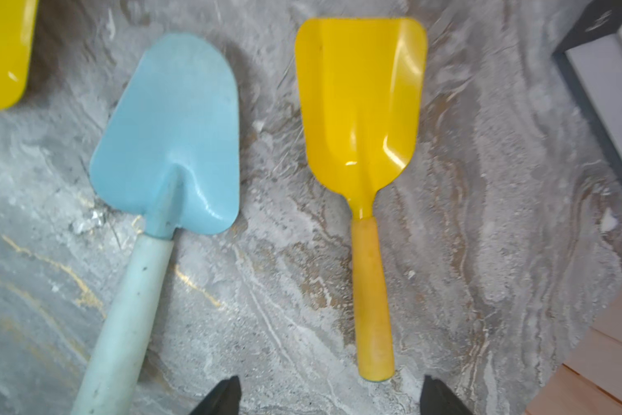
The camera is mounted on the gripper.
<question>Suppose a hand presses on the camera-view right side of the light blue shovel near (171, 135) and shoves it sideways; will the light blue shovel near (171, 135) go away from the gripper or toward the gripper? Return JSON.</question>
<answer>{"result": "away from the gripper"}</answer>
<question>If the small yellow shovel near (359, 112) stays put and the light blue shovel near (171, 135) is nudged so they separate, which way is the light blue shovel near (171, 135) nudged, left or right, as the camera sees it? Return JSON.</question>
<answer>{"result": "left"}</answer>
